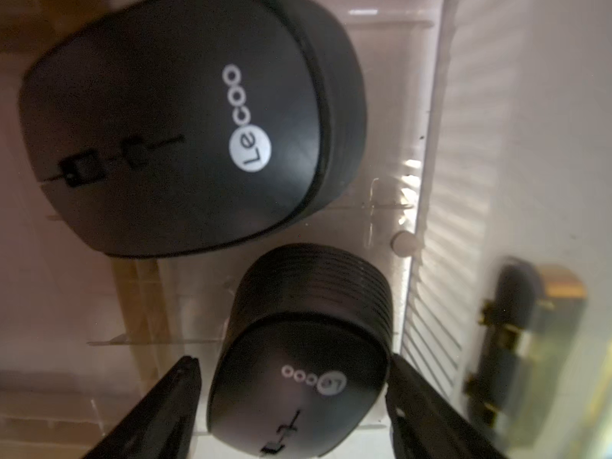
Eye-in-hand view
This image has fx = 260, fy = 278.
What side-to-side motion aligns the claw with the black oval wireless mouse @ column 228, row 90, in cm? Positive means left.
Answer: +1.4
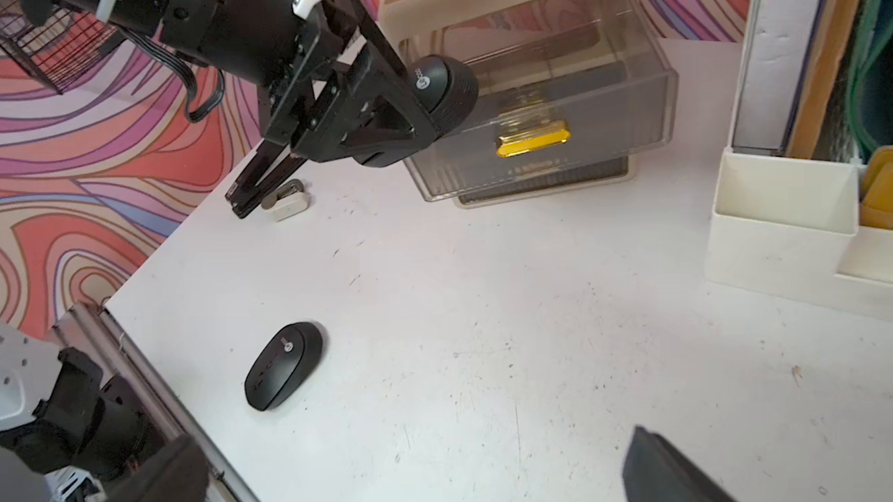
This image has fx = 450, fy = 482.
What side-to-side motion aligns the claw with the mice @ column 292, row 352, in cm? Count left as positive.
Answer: +14.3
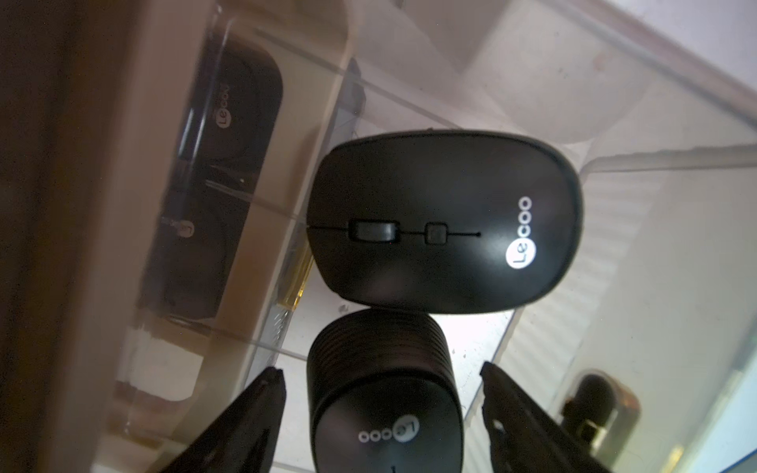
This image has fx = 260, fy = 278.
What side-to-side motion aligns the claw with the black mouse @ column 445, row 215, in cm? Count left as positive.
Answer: -2.2
